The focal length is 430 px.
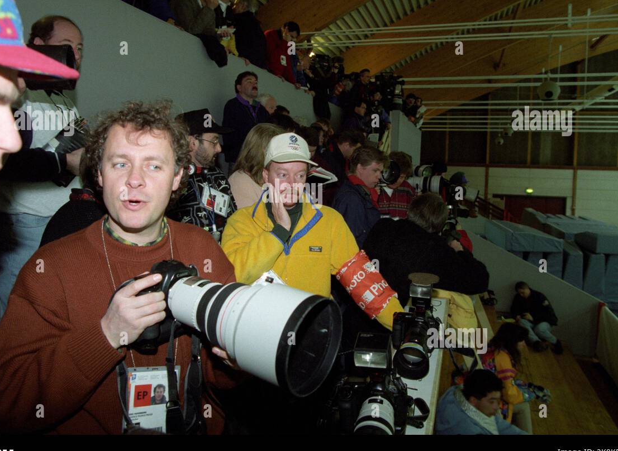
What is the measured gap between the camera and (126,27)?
83.6 inches

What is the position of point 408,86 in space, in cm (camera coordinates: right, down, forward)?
(217, -306, 943)

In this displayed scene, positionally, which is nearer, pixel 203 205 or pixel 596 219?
pixel 203 205

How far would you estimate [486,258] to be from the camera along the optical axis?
25.1 feet

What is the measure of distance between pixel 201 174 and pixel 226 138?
123 cm

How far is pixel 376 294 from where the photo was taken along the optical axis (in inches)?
70.3

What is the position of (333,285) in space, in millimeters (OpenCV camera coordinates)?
(149, 367, 2621)

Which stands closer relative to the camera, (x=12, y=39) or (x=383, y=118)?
(x=12, y=39)

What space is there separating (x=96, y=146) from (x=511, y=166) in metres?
17.9

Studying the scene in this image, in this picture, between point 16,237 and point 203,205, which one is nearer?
point 16,237

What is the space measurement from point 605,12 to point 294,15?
31.0ft

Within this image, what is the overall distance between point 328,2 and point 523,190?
13737 millimetres

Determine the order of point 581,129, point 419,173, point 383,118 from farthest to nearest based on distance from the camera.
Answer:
point 581,129
point 383,118
point 419,173

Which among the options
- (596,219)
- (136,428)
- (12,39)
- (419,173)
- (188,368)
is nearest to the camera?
(12,39)

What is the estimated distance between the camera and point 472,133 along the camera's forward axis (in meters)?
17.2

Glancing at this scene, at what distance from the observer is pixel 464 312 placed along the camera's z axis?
8.67 ft

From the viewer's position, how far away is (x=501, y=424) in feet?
8.96

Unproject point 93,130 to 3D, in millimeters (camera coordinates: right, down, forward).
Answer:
(-570, -250, 1102)

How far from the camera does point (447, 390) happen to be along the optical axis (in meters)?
2.50

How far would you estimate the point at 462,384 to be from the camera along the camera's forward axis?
2553 millimetres

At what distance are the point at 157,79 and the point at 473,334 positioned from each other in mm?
2387

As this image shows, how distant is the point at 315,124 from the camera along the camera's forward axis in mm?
4051

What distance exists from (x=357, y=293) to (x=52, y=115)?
1.33m
